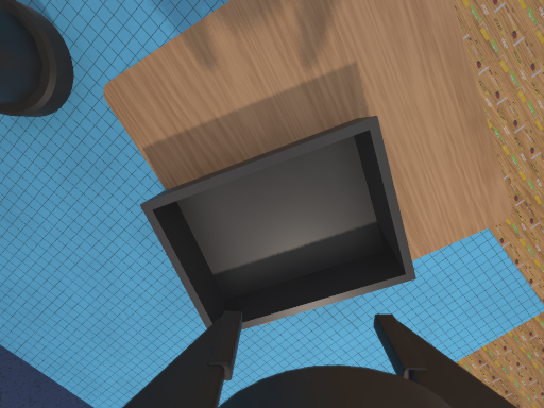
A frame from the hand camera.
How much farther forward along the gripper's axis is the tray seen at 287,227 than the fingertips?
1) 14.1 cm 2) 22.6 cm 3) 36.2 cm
1
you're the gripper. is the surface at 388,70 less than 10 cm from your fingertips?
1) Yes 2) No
2
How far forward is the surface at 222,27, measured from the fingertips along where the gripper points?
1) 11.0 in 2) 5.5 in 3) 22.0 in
2
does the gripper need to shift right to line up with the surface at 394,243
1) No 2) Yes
2
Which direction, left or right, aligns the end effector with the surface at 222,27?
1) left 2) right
1
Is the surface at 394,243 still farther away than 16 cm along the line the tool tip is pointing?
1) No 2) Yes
1
